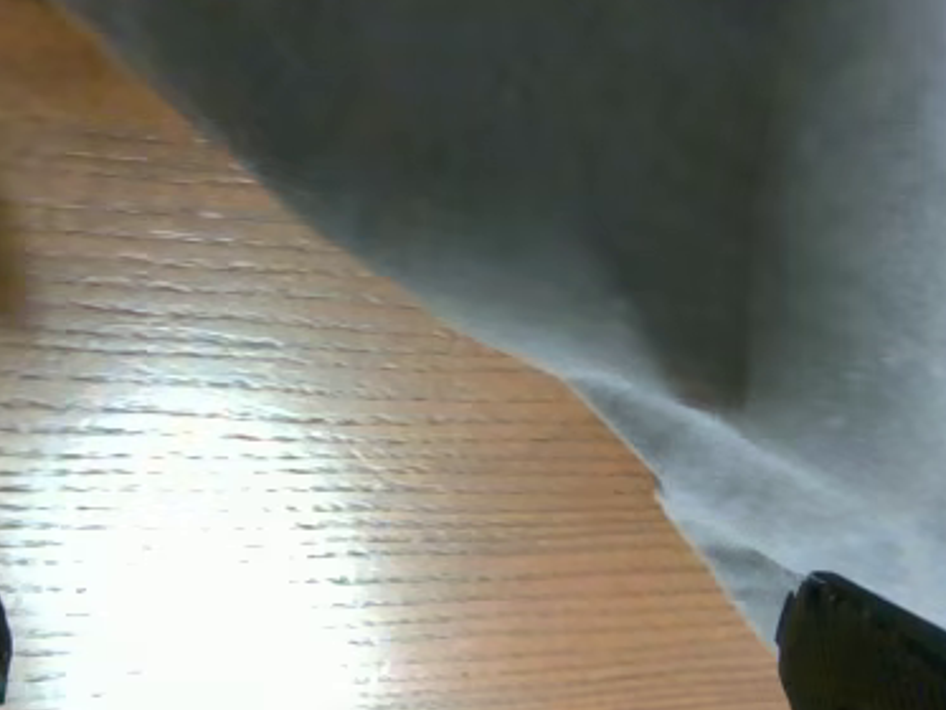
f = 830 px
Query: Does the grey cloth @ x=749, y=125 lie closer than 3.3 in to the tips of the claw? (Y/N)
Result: N
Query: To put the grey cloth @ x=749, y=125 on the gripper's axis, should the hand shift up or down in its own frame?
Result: up
